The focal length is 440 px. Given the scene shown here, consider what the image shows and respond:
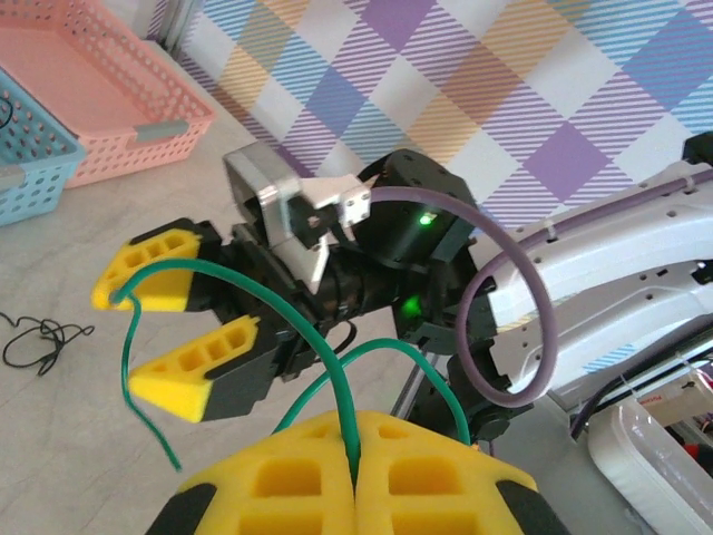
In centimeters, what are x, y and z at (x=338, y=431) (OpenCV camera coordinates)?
(-0.2, 3.0, 8.0)

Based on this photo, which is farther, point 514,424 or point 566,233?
point 514,424

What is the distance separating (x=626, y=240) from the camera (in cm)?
29.9

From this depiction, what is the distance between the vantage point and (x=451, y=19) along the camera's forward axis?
2.127 feet

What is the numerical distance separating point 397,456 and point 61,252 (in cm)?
44.6

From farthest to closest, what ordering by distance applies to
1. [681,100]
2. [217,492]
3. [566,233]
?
[681,100]
[566,233]
[217,492]

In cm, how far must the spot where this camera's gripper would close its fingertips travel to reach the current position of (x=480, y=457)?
3.1

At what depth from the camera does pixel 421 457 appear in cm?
7.1

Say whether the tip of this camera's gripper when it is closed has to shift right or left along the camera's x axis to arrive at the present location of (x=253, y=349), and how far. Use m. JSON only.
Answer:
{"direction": "left", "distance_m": 0.048}

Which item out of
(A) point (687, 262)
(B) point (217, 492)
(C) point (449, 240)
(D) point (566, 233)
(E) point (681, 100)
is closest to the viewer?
(B) point (217, 492)

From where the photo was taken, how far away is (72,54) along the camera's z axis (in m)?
0.610

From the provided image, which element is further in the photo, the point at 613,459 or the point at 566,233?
the point at 613,459

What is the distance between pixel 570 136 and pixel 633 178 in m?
0.109

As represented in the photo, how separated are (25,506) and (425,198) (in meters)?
0.323

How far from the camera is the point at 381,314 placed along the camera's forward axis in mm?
646

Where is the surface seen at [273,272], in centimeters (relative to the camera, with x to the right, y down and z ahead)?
(-4.2, 0.2, 23.9)

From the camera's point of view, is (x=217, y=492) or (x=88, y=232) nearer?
(x=217, y=492)

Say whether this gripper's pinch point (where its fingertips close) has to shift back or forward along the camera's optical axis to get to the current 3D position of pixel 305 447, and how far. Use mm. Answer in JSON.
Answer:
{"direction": "back", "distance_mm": 19}

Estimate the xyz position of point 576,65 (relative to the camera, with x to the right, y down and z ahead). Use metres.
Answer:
(0.318, -0.286, 0.608)

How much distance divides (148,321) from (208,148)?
0.337 meters

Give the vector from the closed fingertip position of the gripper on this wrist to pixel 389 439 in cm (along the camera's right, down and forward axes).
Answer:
(0.6, -0.5, -1.6)

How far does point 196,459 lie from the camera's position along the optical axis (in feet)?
1.198

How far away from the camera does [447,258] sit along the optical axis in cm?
29.1

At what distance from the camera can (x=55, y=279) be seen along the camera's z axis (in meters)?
0.393

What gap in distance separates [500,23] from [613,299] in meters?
0.455

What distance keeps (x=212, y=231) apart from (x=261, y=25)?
659 millimetres

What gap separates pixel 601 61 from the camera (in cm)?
59.6
